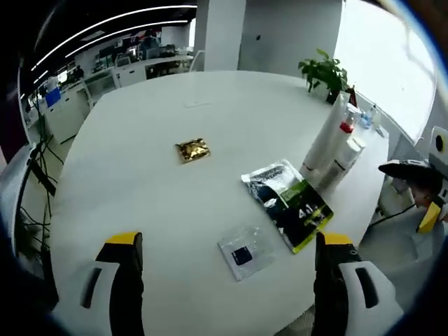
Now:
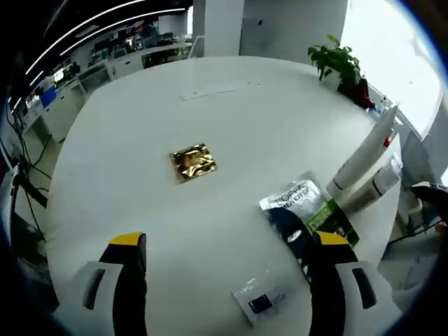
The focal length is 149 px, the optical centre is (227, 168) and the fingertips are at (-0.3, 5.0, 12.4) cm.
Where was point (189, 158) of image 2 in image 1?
[190, 147]
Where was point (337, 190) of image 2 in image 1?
[308, 171]
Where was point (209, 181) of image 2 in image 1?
[204, 163]
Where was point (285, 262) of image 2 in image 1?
[262, 221]
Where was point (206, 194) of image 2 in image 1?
[201, 171]
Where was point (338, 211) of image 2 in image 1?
[310, 188]
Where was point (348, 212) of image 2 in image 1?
[319, 190]
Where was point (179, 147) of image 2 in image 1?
[182, 140]
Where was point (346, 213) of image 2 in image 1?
[317, 190]
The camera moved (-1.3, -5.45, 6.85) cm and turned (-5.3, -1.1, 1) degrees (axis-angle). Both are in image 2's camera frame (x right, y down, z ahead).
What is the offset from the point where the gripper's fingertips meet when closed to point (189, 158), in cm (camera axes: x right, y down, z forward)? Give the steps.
Same point in image 1: (190, 147)
Lens distortion: small
Without the rotation = (190, 147) rotated by (5.3, 1.1, -1) degrees = (192, 133)
Shift in y = 133 - 158 = -25 px
Pixels from centre = 133 - 168 = -35 px
Depth = (focal length × move down - pixels from centre × move ahead) / shift = (149 × (-5.45) - (-35) × 6.85) / (-25) = (-812.05 - (-239.75)) / (-25) = -572.3 / (-25) = 22.9 cm
Right of the camera ≈ -6.0 cm
Down from the camera ≈ -1.6 cm
From the fingertips = (right, down, depth) - fingertips = (-6.0, -1.6, 22.9) - (-0.3, 5.0, 12.4) = (-5.7, -6.6, 10.5) cm
Would closing now pinch that exact spot? no
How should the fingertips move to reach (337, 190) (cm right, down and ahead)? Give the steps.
Same point in image 1: (308, 171)
Lens distortion: too large to triangulate
Depth ≈ 17.9 cm
Right of the camera ≈ 16.8 cm
Down from the camera ≈ 3.3 cm
From the fingertips = (right, down, depth) - fingertips = (16.8, 3.3, 17.9) - (-0.3, 5.0, 12.4) = (17.1, -1.7, 5.5) cm
Would closing now pinch that exact spot? no
